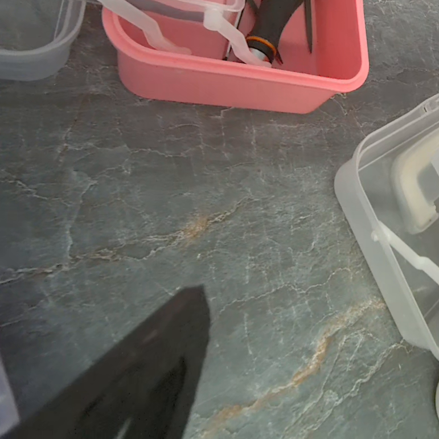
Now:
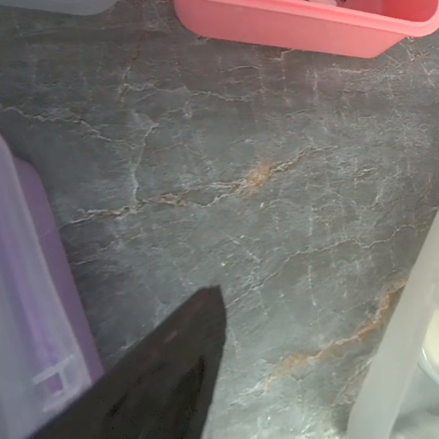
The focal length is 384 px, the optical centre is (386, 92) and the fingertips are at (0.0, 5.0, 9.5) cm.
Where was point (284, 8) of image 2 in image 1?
[224, 70]
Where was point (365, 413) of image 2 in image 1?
out of view
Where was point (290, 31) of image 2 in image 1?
[229, 90]
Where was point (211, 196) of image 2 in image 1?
[147, 250]
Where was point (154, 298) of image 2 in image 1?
[83, 357]
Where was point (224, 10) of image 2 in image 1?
[167, 73]
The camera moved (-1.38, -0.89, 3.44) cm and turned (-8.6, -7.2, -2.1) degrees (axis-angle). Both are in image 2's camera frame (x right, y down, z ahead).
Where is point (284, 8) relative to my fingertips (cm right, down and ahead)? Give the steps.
In image 1: (224, 70)
Lens distortion: small
With the camera's turn undone = (224, 70) rotated by (8.6, 7.2, 2.1) degrees = (278, 8)
Parallax in x = 278 - 284 = -6 px, too small to triangulate
Estimated depth: about 18.9 cm
Right of the camera: about -5.0 cm
Down from the camera: about -3.9 cm
From the fingertips = (right, down, depth) - fingertips = (-5.0, -3.9, 18.9) - (0.0, 5.0, 9.5) = (-5.0, -8.9, 9.4) cm
Between the fingers? no
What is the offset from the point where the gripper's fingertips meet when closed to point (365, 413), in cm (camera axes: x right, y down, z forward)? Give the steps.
In image 1: out of view, so can't triangulate
Estimated depth: about 21.8 cm
Right of the camera: about -1.2 cm
Down from the camera: about 17.1 cm
From the fingertips = (right, down, depth) - fingertips = (-1.2, 17.1, 21.8) - (0.0, 5.0, 9.5) = (-1.2, 12.1, 12.3) cm
Between the fingers? no
